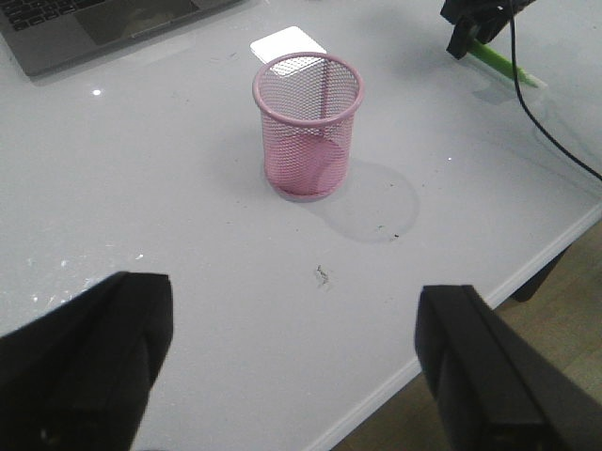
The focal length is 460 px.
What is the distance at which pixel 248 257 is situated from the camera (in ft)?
1.267

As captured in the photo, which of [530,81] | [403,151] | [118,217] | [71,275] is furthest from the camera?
[530,81]

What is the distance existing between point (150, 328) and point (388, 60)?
509 mm

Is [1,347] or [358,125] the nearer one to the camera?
[1,347]

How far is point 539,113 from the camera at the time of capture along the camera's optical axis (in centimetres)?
49.4

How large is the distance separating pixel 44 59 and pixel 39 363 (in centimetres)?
55.1

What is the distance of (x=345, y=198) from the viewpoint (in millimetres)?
423

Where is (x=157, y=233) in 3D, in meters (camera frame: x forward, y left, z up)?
(0.400, 0.125, -0.025)

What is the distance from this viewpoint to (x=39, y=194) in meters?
0.424

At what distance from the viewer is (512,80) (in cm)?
52.5

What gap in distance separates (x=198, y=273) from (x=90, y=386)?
0.309m

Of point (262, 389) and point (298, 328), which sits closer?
point (262, 389)

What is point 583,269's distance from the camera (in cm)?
125.8

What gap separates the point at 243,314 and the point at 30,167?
260 mm

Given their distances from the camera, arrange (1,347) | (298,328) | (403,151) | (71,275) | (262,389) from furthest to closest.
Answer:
1. (403,151)
2. (71,275)
3. (298,328)
4. (262,389)
5. (1,347)

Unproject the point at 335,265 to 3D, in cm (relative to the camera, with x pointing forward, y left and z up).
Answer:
(38.3, -2.8, -5.1)

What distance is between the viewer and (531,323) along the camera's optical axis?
1.167 metres

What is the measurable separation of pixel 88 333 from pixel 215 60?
499mm

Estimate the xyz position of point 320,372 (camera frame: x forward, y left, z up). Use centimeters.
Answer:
(33.1, -1.3, -12.0)

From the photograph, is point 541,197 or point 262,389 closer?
point 262,389

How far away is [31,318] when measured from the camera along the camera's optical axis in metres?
0.354

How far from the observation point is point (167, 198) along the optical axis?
42.3 centimetres

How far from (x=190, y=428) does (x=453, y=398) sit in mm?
272
